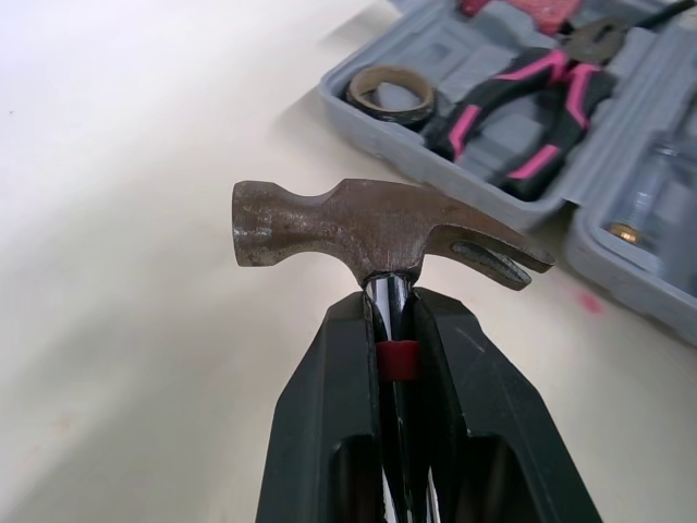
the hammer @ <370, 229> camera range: 3.9 in.
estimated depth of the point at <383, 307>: 3.7 in.
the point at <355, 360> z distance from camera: 2.7 in.
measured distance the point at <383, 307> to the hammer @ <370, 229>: 0.7 in.
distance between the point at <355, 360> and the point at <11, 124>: 8.3 in.
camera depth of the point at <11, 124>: 7.5 in.
